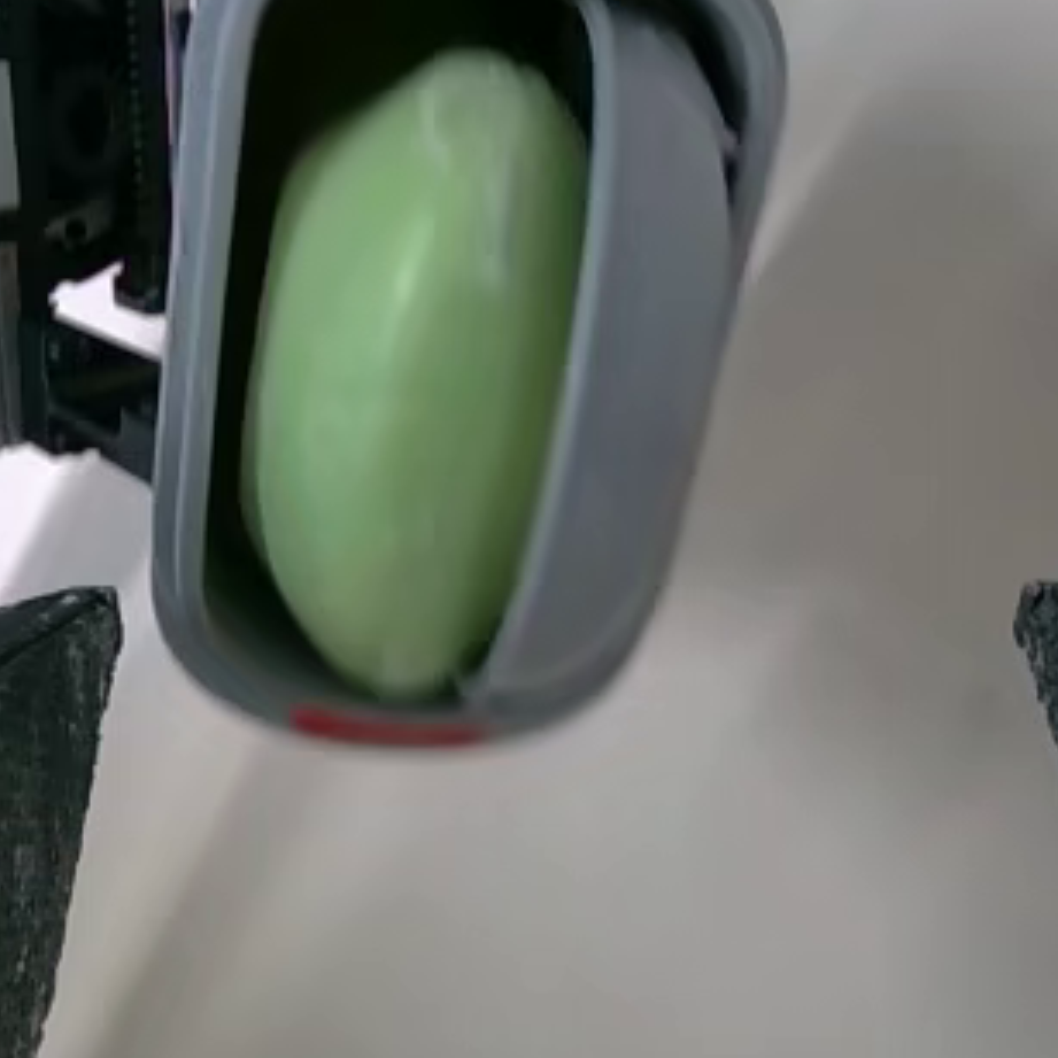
[request] Quick question, how long is the green soap bar located at (422, 273)?
(A) 2.3 cm (B) 4.5 cm (C) 1.2 cm
[reply] B
[request] For this image, determine the depth of the green soap bar located at (422, 273).
(A) 12.4 cm (B) 8.5 cm
[reply] B
